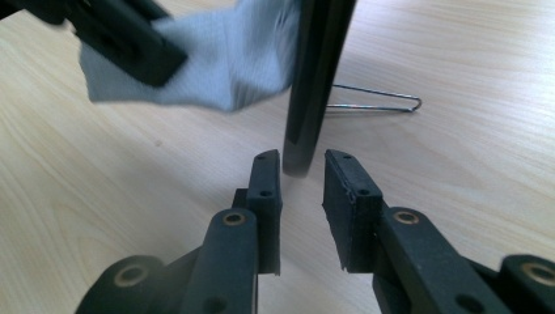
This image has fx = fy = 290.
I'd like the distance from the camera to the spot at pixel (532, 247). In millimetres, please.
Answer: Somewhere near 145 millimeters.
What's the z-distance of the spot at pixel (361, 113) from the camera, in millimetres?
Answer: That's 213 millimeters.
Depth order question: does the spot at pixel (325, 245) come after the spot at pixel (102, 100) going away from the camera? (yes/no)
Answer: Yes
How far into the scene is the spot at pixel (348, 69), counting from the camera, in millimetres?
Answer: 243 millimeters or so.
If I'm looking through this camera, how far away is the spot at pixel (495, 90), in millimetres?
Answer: 208 millimeters, roughly.
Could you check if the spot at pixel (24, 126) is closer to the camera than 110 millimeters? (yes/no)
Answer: No
